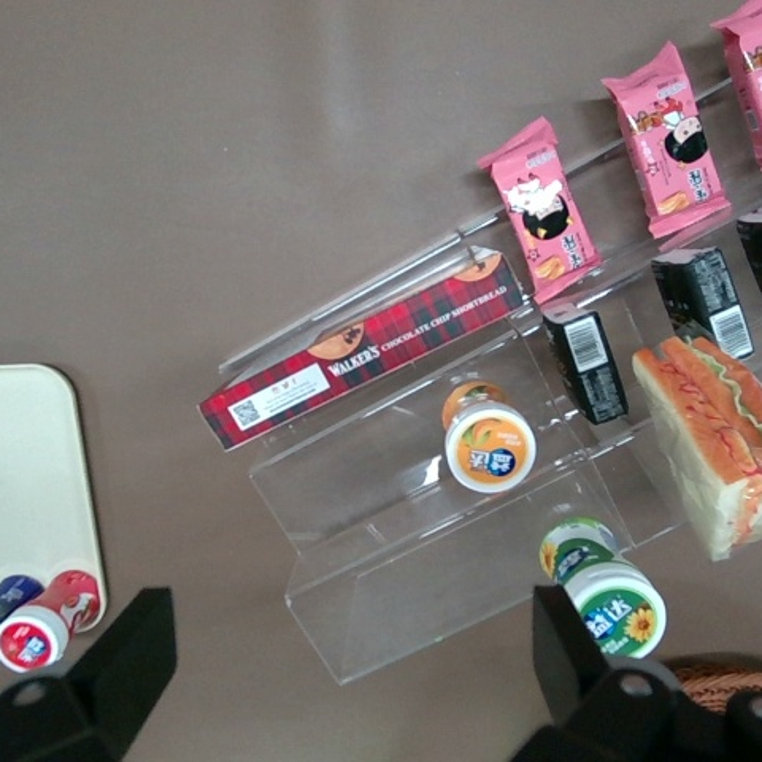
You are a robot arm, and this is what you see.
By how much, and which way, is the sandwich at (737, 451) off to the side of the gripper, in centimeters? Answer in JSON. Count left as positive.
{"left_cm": -17.7}
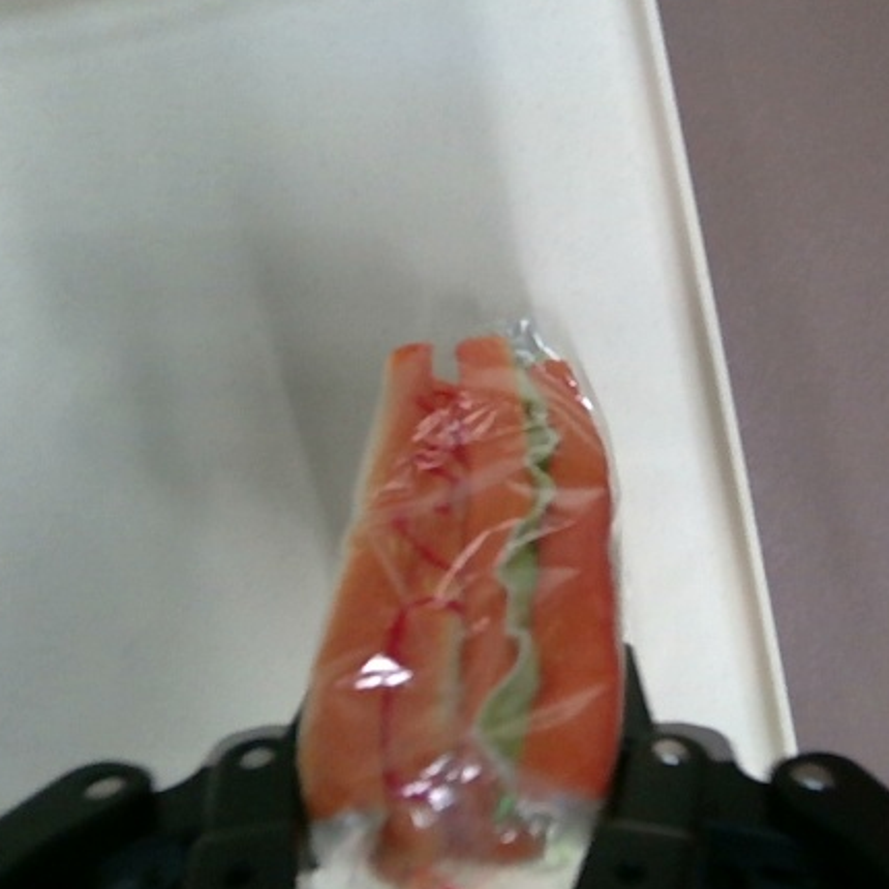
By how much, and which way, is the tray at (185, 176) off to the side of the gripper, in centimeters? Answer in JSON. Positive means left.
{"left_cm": 8.9}
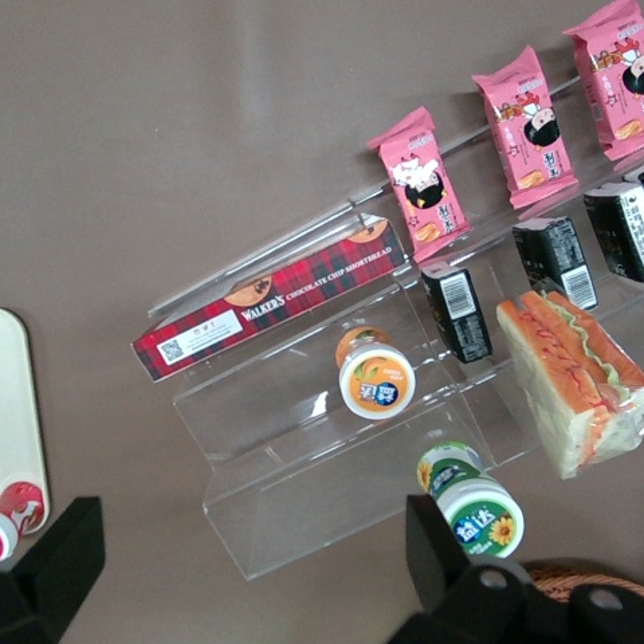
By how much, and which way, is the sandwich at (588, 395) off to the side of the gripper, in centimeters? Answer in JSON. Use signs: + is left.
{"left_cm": -18.3}
